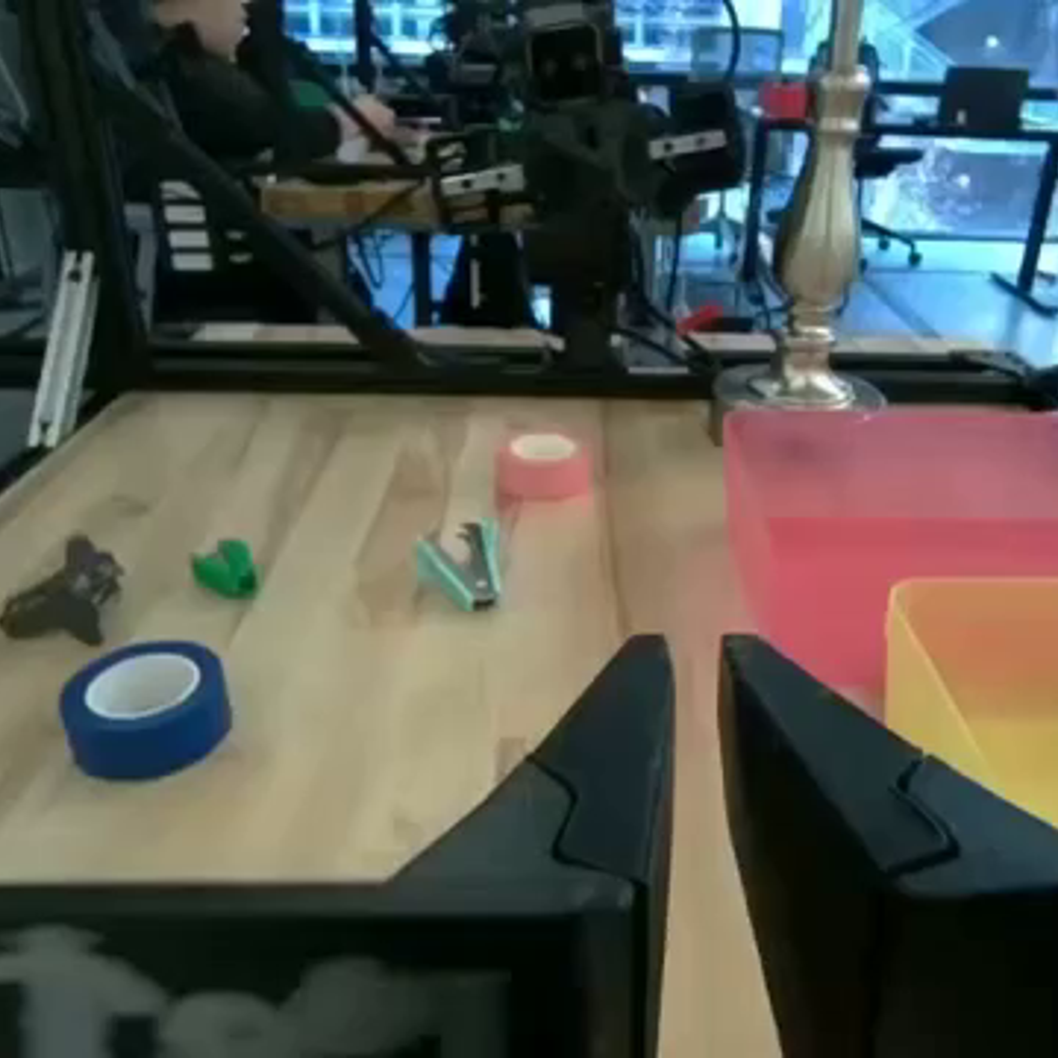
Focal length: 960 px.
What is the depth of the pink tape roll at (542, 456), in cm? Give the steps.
Real span ≈ 5.7 cm
Edge pixels: (498, 465), (589, 465)
Span in the image = 589 − 498 = 91 px
Depth = focal length × real span / span in the image = 960 × 5.7 / 91 = 60.1 cm
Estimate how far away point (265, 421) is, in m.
0.707
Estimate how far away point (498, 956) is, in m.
0.035
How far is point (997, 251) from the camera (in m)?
4.589
